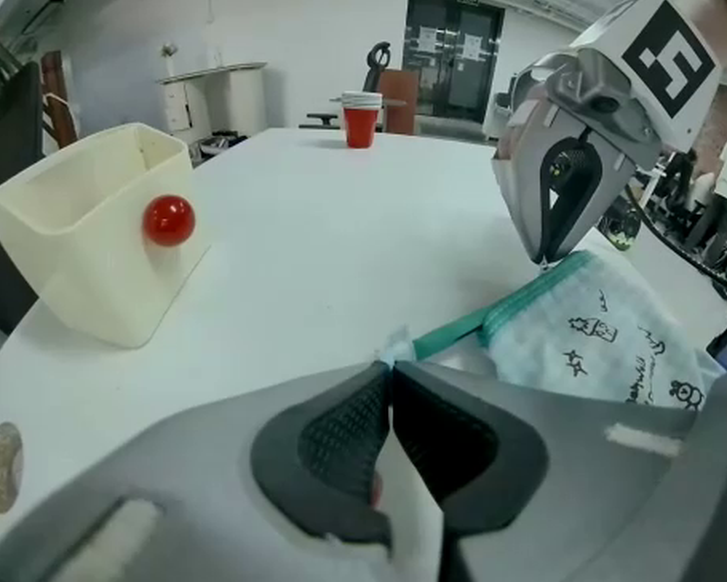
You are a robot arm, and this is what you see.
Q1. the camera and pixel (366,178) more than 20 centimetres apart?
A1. Yes.

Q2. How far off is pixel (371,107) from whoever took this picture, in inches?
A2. Somewhere near 13.5 inches.

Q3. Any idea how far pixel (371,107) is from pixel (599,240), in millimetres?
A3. My estimate is 408 millimetres.

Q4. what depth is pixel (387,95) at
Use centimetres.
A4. About 167.8 centimetres.

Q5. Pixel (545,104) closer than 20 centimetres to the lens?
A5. Yes.

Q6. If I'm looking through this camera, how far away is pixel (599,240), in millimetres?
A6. Depth: 213 millimetres.

